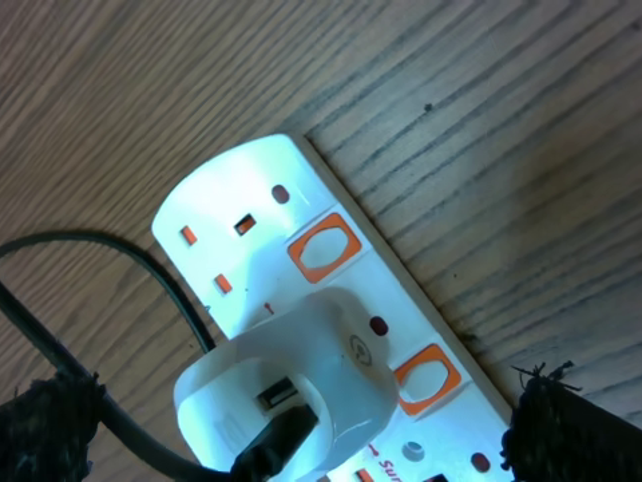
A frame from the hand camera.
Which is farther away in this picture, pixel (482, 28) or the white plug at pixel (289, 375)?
pixel (482, 28)
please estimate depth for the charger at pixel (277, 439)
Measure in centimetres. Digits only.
10.7
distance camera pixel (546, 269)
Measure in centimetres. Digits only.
14.7
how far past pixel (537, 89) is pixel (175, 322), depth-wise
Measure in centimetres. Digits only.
6.3
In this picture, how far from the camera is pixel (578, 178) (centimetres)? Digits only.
13.9
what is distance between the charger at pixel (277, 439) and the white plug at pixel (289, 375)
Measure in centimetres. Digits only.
1.7
